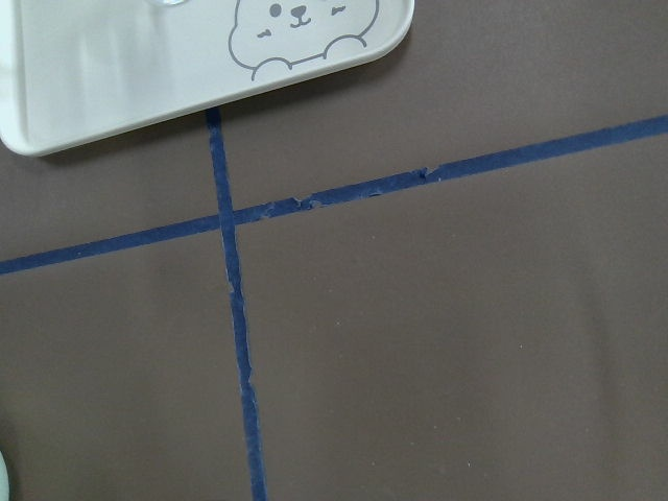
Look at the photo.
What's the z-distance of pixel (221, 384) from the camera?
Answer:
306 mm
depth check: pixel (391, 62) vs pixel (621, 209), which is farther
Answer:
Pixel (391, 62)
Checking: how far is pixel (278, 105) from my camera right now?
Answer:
318 mm
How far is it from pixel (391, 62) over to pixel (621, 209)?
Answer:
159 mm
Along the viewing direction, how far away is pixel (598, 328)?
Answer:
260 mm
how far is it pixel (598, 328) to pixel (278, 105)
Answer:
233 mm
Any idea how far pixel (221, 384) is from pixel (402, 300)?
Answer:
126 mm
